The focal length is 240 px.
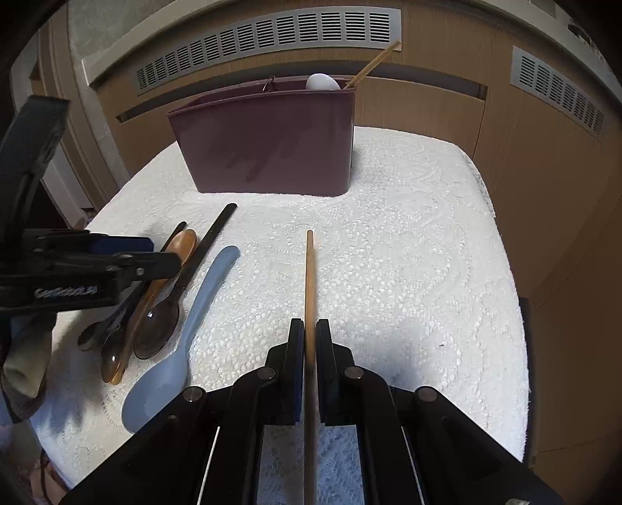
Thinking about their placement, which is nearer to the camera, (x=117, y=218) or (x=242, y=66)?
(x=117, y=218)

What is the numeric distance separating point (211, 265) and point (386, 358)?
0.454ft

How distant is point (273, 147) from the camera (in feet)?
0.63

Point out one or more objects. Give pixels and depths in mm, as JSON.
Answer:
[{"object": "white textured cloth", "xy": [408, 272], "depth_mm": 164}, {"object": "white spoon", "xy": [322, 81], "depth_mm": 141}, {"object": "maroon utensil holder", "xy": [268, 140], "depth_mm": 189}, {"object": "blue spoon", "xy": [194, 322], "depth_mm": 145}, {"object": "wooden chopstick", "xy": [373, 64], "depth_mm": 123}]

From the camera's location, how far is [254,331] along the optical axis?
0.14 metres

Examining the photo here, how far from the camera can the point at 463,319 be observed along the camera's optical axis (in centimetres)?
13.5

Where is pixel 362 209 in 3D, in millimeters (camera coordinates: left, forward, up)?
(-49, 212, 50)

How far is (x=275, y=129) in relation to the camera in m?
0.18

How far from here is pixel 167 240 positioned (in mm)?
204

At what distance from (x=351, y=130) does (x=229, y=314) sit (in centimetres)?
17.4

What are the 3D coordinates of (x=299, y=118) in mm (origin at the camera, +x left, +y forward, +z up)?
(8, 167, 117)

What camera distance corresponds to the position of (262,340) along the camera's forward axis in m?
0.14

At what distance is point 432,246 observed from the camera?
0.582ft

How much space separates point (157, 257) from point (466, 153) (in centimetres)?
47.7

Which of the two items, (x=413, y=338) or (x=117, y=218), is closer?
(x=413, y=338)

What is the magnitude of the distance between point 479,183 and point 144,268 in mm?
478

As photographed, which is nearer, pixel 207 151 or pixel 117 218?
pixel 207 151

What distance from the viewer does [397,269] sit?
0.548 feet
